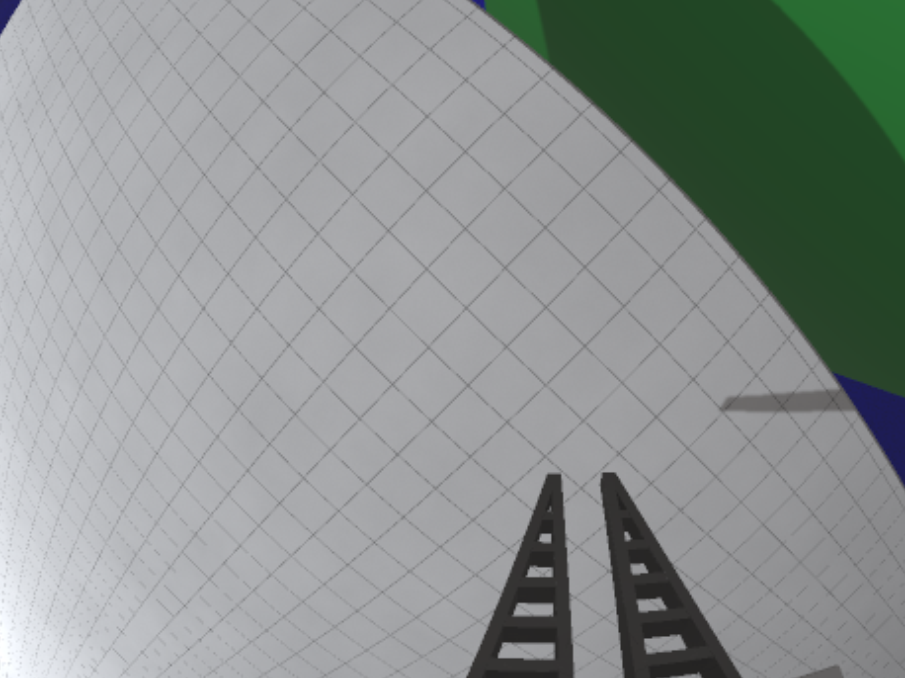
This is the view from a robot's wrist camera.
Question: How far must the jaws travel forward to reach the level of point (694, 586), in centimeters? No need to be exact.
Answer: 1 cm

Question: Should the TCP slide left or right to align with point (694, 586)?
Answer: right

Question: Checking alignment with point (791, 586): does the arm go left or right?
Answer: right

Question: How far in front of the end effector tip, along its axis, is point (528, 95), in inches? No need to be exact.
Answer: 3 in

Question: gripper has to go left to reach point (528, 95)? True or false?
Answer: true

